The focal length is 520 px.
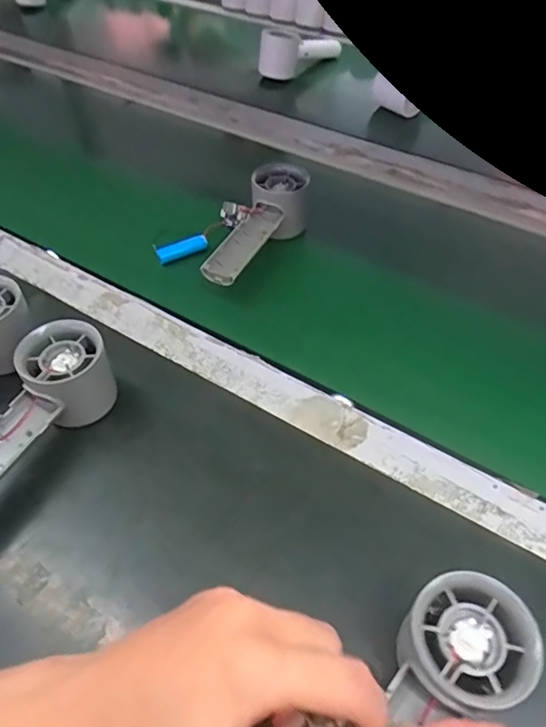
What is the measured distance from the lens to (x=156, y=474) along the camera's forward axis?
36.1cm

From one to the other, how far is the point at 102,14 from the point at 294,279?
0.927 metres

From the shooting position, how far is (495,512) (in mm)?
340

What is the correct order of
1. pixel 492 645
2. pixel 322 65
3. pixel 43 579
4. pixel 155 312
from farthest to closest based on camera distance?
1. pixel 322 65
2. pixel 155 312
3. pixel 43 579
4. pixel 492 645

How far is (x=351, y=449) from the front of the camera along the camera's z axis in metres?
0.371

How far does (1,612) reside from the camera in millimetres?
298

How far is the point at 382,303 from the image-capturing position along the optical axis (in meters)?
0.652

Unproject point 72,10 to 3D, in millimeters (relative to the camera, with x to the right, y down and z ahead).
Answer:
(-431, -760, 1119)

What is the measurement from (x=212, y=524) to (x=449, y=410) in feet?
1.449

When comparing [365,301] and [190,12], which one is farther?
[190,12]

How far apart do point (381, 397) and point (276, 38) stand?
1.789 feet

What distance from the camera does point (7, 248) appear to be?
0.507m

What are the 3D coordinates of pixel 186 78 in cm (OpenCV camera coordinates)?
(-22.8, -75.5, 137.8)

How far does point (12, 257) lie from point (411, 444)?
1.321ft

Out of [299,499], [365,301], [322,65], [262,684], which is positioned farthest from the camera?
[322,65]

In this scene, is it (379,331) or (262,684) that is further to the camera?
(379,331)

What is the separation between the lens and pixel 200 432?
384 millimetres

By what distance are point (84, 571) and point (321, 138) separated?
55.2 cm

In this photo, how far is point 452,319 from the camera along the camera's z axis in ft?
2.176

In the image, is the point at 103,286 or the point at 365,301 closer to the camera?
the point at 103,286

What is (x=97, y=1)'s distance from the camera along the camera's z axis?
109.2 centimetres

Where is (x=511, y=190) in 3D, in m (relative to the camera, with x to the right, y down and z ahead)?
(0.271, -0.197, 0.593)

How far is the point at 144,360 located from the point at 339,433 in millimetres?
167
